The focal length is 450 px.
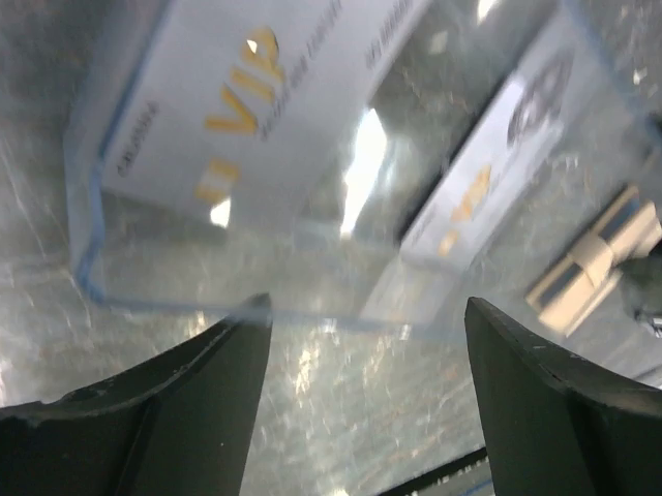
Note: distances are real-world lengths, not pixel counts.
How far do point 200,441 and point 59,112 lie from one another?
3.47 inches

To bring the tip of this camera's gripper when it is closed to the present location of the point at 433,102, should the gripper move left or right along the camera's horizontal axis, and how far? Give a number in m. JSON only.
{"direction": "right", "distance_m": 0.027}

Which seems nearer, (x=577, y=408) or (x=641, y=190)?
(x=577, y=408)

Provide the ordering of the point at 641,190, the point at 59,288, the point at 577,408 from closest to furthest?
the point at 577,408
the point at 59,288
the point at 641,190

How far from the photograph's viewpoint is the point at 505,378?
10.1 cm

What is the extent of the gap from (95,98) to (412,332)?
0.192 m

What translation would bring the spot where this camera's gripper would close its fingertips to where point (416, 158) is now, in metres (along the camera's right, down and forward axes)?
(0.023, -0.056, 0.032)

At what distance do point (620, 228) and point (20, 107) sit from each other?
309 millimetres

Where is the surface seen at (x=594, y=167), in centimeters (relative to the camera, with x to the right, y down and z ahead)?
(15.5, -4.7, 25.0)

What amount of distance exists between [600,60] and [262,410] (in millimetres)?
237

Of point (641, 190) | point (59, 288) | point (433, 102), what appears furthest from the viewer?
point (641, 190)

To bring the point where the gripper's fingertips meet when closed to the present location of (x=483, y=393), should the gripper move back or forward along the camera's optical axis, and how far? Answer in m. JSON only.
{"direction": "back", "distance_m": 0.028}

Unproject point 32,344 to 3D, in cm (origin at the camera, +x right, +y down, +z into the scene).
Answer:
(-9.5, 3.1, 15.1)

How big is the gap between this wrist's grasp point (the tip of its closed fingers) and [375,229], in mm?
53

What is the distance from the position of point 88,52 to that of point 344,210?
0.320ft

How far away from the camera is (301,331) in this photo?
0.685 feet

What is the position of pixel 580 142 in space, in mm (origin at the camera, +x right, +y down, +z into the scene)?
(135, -57, 229)

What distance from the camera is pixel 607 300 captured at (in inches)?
15.00

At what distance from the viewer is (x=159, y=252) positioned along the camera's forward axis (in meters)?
0.153

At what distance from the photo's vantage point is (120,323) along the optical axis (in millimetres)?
162

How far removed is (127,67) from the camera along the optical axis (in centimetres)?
11.9

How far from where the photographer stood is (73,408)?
6.5 centimetres

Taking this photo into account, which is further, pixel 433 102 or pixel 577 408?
pixel 433 102

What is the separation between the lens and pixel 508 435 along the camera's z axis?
99 millimetres

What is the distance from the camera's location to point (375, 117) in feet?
0.530

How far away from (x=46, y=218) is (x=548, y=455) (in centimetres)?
13.8

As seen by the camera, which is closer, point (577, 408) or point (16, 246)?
point (577, 408)
